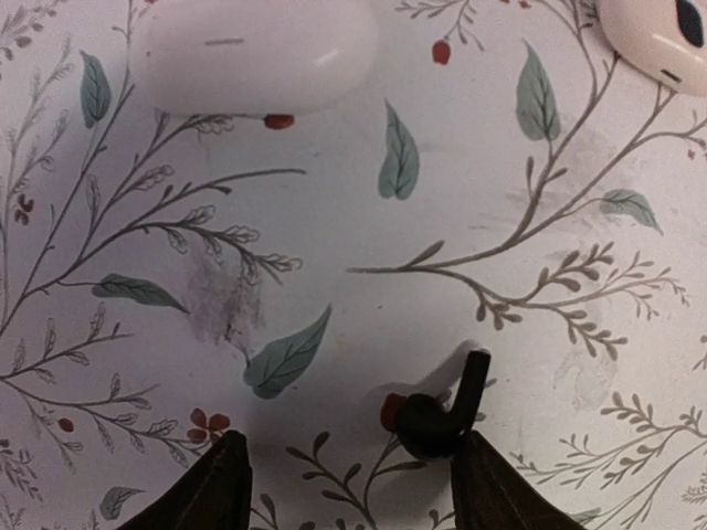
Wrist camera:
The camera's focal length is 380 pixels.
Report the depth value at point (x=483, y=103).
0.093m

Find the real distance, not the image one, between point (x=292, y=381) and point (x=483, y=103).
0.092m

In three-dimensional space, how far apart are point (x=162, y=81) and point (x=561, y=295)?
0.118m

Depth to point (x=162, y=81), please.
0.077m

